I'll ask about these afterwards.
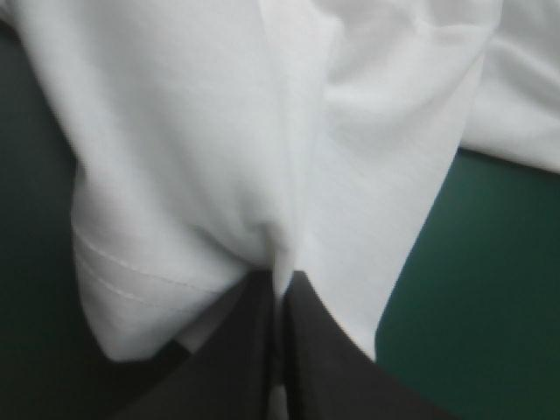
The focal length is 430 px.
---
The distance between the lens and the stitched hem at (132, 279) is 10.4cm.
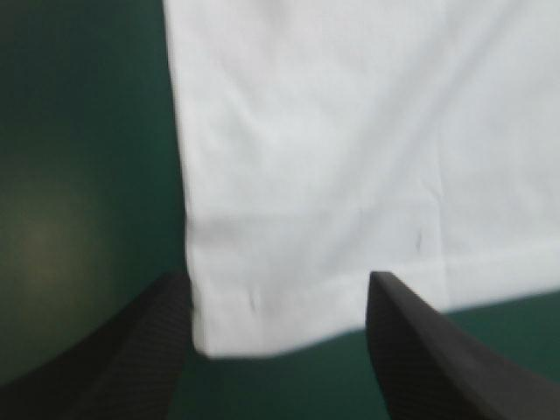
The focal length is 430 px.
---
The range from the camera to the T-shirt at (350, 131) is 20.1cm.
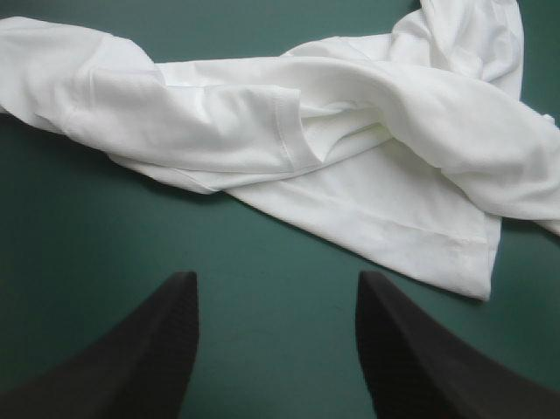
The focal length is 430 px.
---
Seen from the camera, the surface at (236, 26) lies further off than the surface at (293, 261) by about 10.8cm.
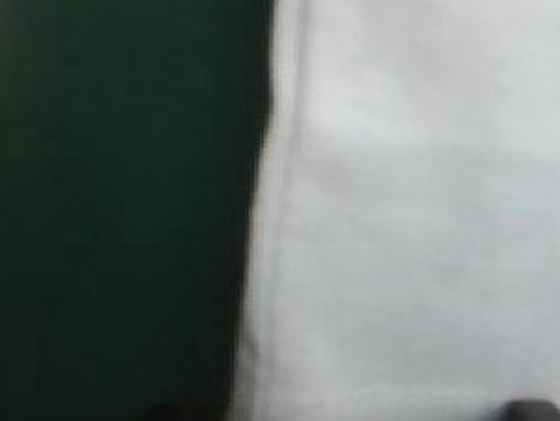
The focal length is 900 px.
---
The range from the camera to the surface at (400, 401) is 11.5cm.
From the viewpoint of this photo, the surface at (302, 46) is 9.6cm away.
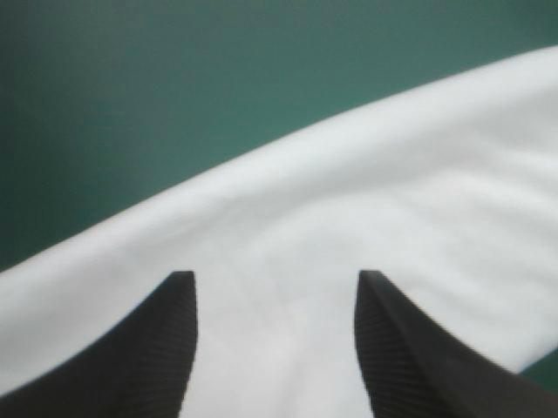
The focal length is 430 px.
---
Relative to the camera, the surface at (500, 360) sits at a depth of 23.7cm.
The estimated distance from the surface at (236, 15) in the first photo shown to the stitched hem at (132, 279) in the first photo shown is 7.2cm.
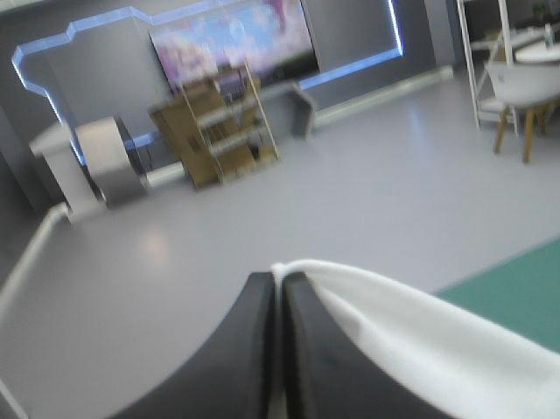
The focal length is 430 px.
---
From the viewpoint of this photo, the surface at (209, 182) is 410.0cm away.
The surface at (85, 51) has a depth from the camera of 428.7cm.
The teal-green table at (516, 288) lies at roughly 83.5cm from the camera.
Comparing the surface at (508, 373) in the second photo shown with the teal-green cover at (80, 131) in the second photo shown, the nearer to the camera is the surface at (508, 373) in the second photo shown.
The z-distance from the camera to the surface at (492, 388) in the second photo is 6.7cm.
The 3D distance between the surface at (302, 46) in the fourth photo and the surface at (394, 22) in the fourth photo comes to 1.0cm.
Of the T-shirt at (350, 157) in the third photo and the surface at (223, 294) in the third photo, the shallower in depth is the surface at (223, 294) in the third photo.
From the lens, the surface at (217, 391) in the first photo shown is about 6.5cm away.
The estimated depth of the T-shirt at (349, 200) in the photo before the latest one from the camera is 24.1cm.
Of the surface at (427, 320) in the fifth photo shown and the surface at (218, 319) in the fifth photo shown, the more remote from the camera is the surface at (218, 319) in the fifth photo shown.
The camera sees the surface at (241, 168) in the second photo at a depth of 19.6cm.
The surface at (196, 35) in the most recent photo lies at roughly 441.0cm from the camera.
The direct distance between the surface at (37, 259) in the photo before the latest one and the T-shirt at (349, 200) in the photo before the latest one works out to 16.0cm.
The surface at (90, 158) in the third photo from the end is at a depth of 10.1cm.
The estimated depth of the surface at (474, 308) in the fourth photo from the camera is 11.0cm.
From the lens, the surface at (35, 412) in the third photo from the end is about 11.6cm away.
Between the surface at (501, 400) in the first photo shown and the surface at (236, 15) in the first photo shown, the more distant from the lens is the surface at (501, 400) in the first photo shown.
